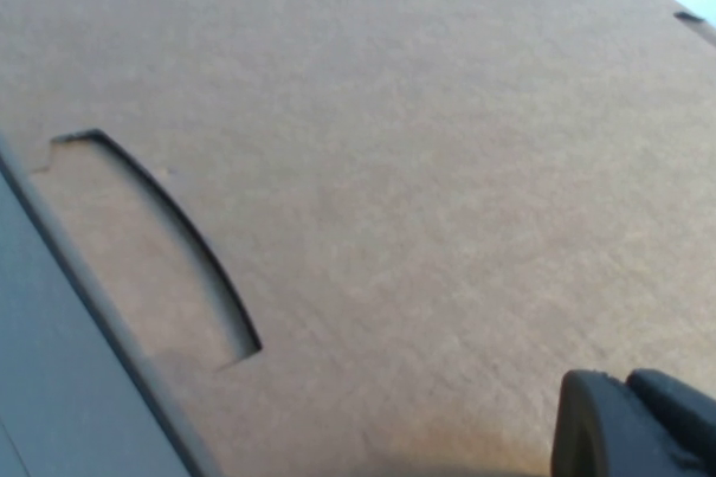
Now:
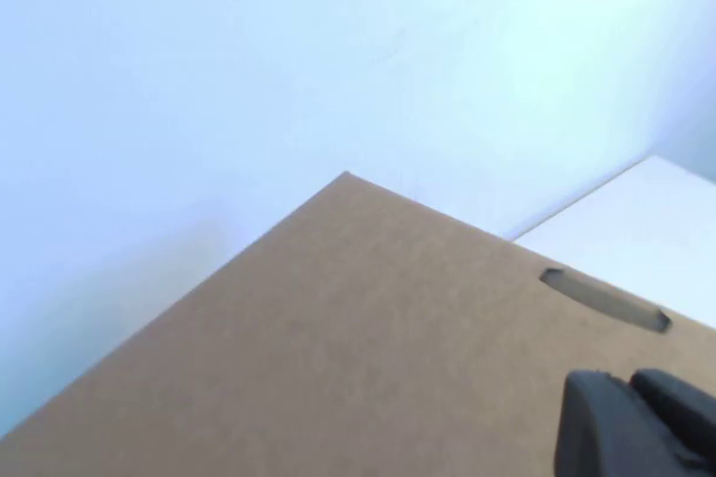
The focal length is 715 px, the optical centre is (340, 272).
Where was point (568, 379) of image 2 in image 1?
on the gripper
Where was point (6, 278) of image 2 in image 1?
out of view
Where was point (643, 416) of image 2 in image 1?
on the gripper
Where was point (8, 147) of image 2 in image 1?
out of view
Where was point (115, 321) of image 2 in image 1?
out of view
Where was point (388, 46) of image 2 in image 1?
out of view
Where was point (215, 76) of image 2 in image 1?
out of view
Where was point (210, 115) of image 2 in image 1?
out of view
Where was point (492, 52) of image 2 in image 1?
out of view
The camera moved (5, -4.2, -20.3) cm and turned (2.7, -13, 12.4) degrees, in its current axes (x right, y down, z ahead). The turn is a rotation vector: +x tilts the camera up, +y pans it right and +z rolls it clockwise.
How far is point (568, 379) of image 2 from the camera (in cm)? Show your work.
Match in image 1: it moves with the camera, so can't triangulate
Depth by eye ≈ 11.7 cm
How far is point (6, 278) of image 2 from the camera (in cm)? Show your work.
Match in image 1: out of view, so can't triangulate
Depth by eye ≈ 44.5 cm
